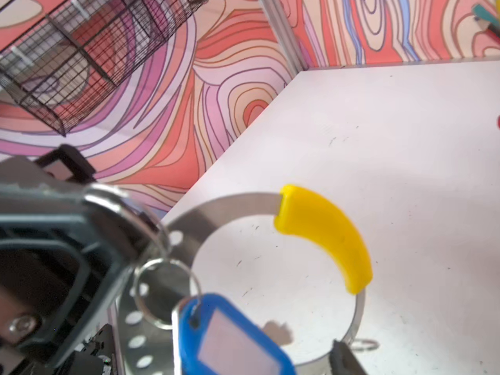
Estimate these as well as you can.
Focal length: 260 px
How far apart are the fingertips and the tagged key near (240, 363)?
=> 0.029 metres
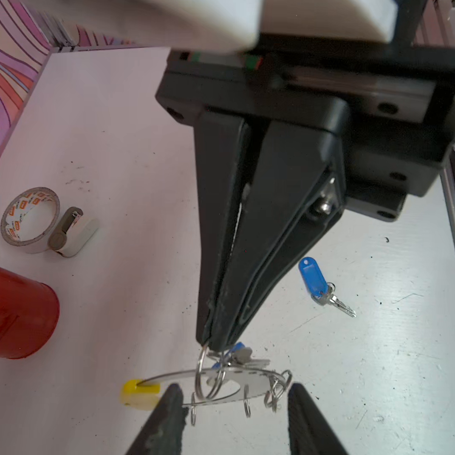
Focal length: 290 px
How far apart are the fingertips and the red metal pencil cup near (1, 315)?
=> 0.309 metres
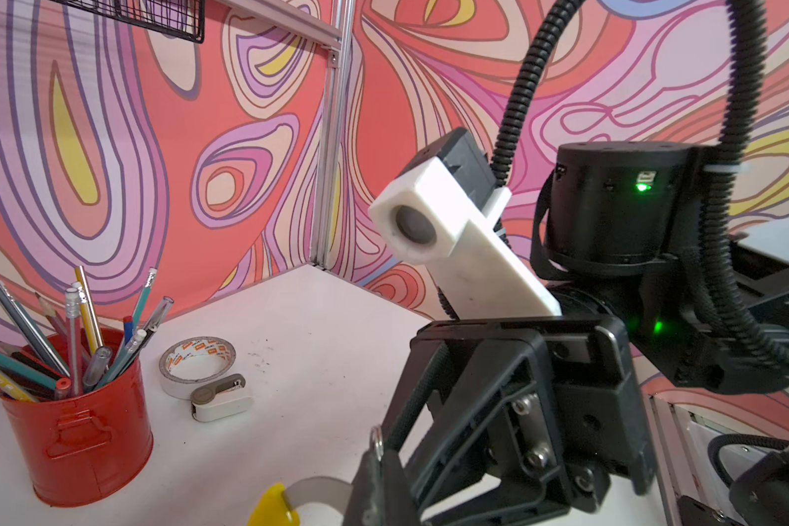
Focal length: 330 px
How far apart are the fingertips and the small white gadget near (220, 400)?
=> 0.358 metres
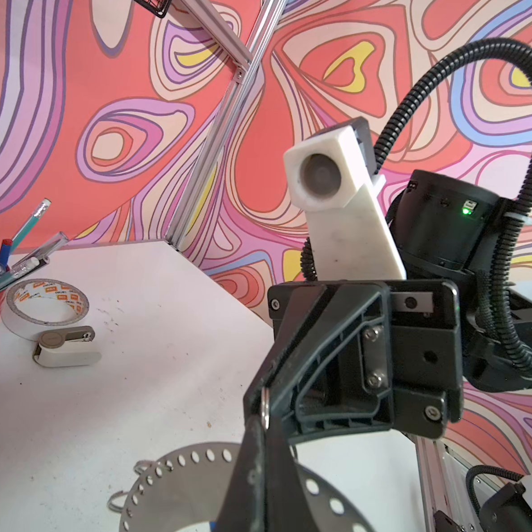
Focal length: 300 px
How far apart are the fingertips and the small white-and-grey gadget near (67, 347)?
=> 0.341 metres
